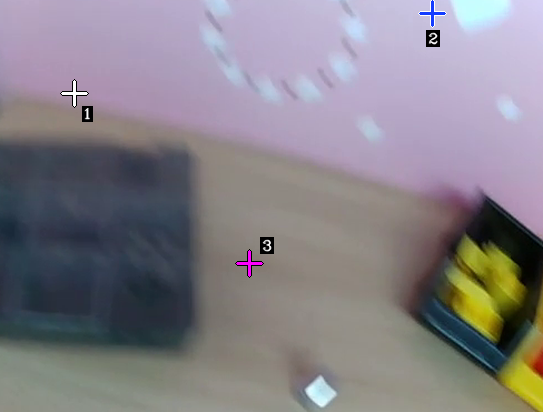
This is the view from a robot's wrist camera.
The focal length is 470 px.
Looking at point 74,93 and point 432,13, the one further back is point 74,93.
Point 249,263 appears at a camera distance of forty-six centimetres.
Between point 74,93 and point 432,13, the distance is forty-three centimetres.
